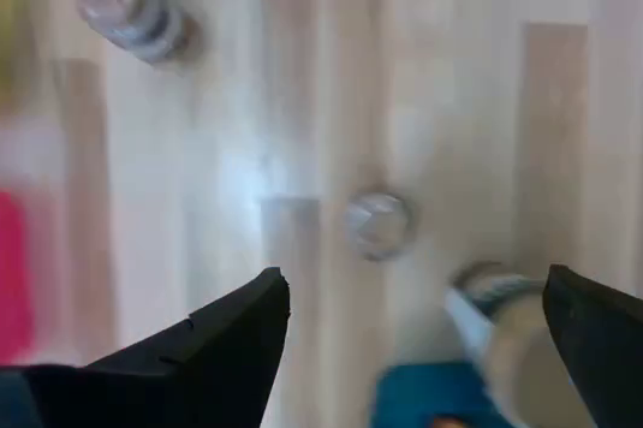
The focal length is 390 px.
Along the tool's pointing axis, how far past the tip is the tan cylinder at pixel [510, 337]? Use cm.

4.0

Compute the lateral displacement of the tan cylinder at pixel [510, 337] from the center of the fingertips. Use cm. Use signs: + is right.

4.4

If I want the jaws centered on the tan cylinder at pixel [510, 337] vertically in the wrist view, how far up or down do I go? Use cm. Count up as positive.

-4.6

